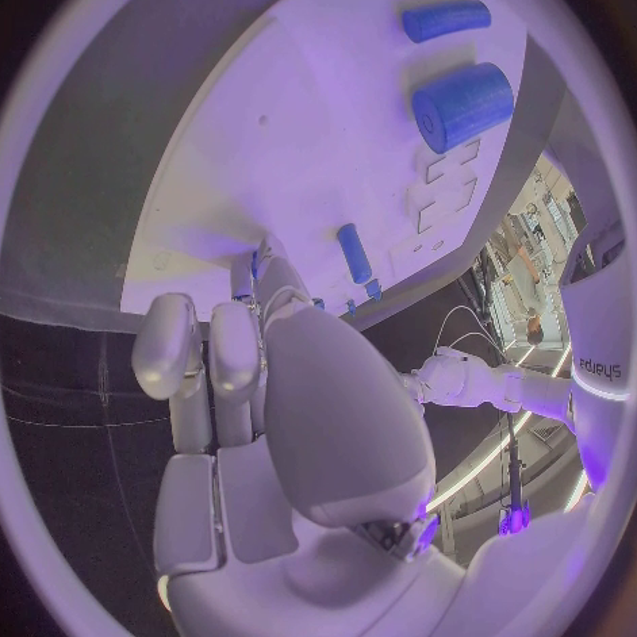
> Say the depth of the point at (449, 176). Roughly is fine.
4 in.
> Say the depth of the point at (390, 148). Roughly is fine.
4 in.
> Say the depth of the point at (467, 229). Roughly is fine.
10 in.
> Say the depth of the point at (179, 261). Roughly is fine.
5 in.
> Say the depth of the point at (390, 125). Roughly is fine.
3 in.
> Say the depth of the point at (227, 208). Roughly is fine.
4 in.
